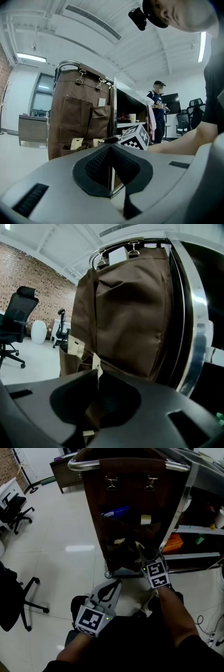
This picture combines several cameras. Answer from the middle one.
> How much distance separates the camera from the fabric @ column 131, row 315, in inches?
4.0 in
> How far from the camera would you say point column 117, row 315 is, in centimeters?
10.9 cm
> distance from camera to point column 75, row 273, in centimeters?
191.5 cm
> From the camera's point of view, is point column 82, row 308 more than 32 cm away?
no
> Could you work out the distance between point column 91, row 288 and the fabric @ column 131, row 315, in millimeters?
101 mm
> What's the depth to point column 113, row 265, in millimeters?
90 mm
